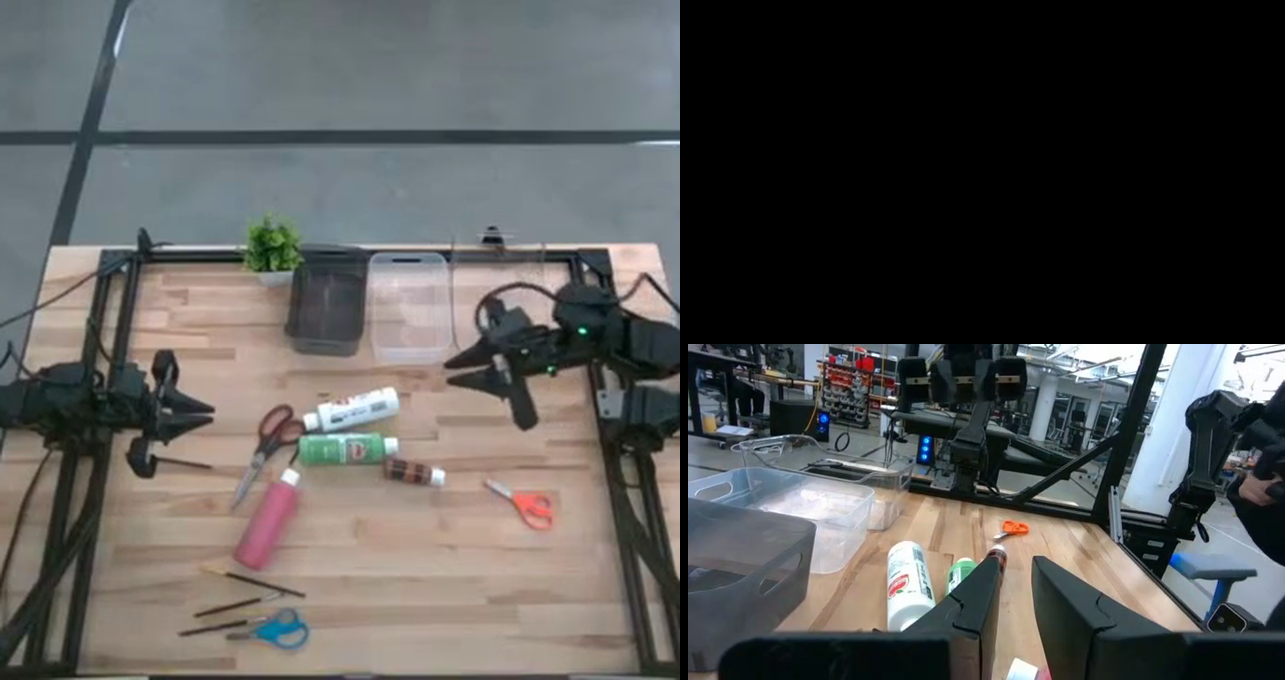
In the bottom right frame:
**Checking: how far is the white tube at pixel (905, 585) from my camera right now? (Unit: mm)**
307 mm

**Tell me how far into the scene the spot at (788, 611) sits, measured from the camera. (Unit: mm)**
303 mm

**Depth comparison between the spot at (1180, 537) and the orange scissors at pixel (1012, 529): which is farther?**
the spot at (1180, 537)

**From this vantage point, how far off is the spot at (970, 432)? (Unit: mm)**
716 mm

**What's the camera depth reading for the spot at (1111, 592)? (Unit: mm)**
482 mm

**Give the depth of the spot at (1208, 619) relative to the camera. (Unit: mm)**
423 mm

